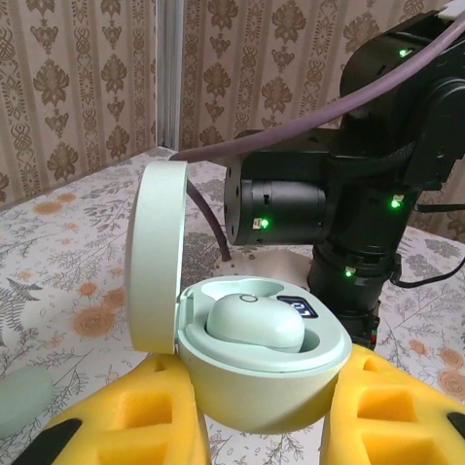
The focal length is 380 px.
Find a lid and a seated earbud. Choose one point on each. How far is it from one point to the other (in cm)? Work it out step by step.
Lid: pixel (154, 245), depth: about 8.2 cm
Seated earbud: pixel (243, 318), depth: about 8.5 cm
Offset across the image: about 2.5 cm
Depth offset = 8.5 - 8.2 = 0.3 cm
Distance = sqrt(offset across the image^2 + depth offset^2) = sqrt(2.5^2 + 0.3^2) = 2.5 cm
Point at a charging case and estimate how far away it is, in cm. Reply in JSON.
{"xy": [254, 388], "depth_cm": 7.7}
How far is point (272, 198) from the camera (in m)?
0.22
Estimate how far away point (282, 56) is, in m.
0.74
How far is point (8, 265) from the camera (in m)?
0.47
